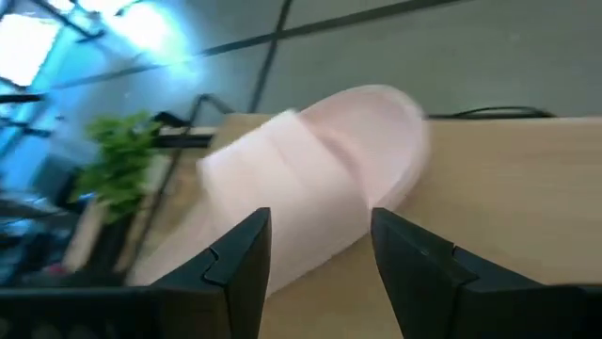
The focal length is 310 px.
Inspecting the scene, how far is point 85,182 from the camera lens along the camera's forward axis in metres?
0.465

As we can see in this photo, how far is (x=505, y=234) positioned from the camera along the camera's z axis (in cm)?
16.3

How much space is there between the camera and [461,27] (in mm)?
1378

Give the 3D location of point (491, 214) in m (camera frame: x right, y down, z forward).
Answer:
(0.106, 0.025, 0.169)

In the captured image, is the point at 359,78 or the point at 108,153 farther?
the point at 359,78

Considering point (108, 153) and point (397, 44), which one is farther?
point (397, 44)

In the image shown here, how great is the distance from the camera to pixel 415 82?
1387mm

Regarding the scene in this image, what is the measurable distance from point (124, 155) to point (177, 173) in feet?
0.313

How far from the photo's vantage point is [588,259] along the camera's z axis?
0.469ft

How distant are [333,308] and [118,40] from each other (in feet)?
13.270

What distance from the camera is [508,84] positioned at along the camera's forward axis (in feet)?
3.839

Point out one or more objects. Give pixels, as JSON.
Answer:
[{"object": "slide", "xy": [310, 179]}]

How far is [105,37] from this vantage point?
3.553 metres

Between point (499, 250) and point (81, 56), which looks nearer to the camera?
point (499, 250)

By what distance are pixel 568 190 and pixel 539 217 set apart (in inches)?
0.78

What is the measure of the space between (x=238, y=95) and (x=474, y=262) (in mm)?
2031

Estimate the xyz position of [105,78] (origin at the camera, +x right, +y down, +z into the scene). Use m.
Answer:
(-2.023, -0.935, 3.189)

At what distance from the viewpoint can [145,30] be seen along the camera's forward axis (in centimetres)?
311.9
